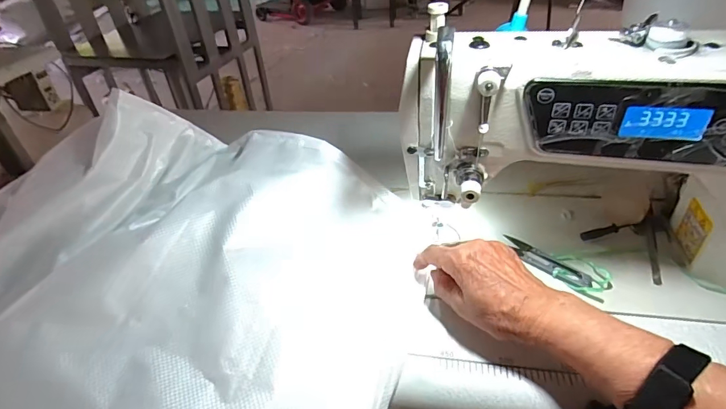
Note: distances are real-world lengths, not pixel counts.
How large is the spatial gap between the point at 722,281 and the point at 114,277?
0.53 m

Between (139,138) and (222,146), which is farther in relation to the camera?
(222,146)

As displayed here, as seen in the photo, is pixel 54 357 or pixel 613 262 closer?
pixel 54 357

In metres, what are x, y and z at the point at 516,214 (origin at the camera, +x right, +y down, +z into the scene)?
(0.184, 0.012, 0.509)

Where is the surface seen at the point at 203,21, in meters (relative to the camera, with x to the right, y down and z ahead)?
(-0.623, -0.712, 1.655)

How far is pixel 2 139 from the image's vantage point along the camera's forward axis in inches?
56.76

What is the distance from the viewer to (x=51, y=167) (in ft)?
1.47

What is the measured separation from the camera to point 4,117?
1.42m

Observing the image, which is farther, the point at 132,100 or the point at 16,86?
the point at 16,86

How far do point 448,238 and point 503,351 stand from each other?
0.15m

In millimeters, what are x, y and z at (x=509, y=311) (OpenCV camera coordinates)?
(118, 86, 340)

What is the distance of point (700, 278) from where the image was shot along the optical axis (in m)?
0.41

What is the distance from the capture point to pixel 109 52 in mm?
1890

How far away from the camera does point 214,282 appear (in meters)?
0.34

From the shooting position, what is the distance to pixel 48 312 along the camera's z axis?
32.1cm

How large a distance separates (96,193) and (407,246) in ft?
1.04

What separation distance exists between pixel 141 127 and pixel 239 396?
0.30m

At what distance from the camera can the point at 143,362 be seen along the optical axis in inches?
12.17

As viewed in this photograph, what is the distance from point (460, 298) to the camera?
0.37m

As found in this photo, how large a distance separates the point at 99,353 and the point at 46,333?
1.66 inches

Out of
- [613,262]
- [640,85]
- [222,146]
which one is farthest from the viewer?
[222,146]

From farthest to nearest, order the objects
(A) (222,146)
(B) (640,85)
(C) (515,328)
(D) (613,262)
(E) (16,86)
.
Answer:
(E) (16,86), (A) (222,146), (D) (613,262), (C) (515,328), (B) (640,85)
